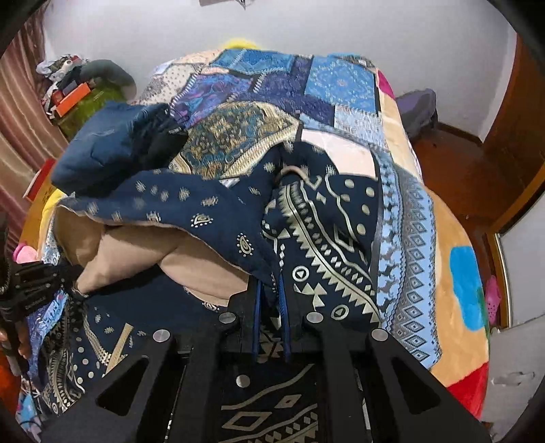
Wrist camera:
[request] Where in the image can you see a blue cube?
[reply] I'd need a view that shows the blue cube, and this one doesn't.
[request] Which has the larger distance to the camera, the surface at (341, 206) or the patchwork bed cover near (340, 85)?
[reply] That's the patchwork bed cover near (340, 85).
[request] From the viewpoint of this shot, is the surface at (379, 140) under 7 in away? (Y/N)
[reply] N
